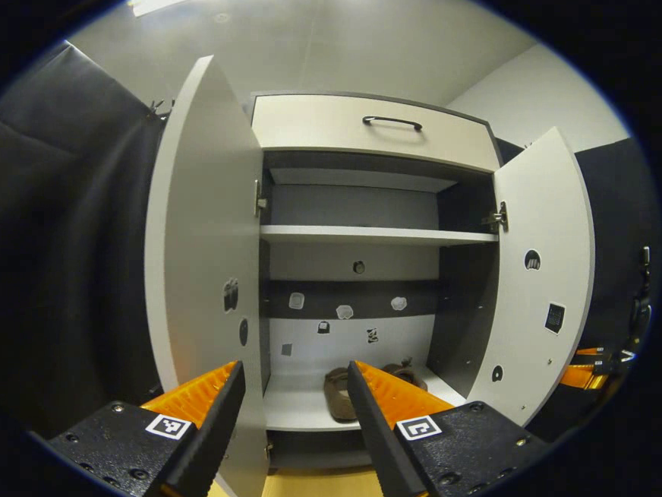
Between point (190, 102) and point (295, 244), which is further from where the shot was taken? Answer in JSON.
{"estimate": "point (295, 244)"}
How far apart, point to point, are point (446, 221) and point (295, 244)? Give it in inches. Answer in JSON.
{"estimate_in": 16.5}
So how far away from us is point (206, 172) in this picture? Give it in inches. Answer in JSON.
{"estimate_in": 6.2}
